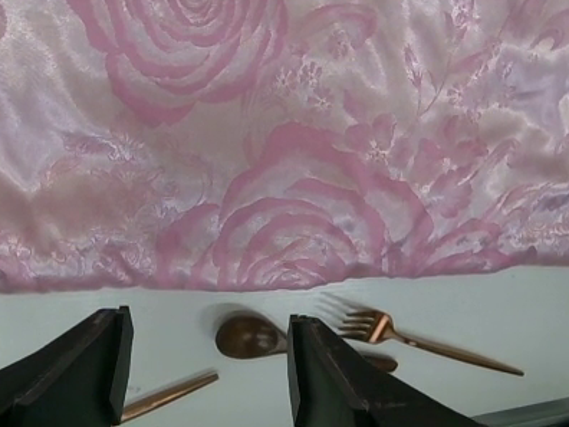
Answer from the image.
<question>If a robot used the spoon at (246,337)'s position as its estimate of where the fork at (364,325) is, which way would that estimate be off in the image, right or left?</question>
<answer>left</answer>
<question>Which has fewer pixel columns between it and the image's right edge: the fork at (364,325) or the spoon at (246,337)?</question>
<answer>the fork</answer>
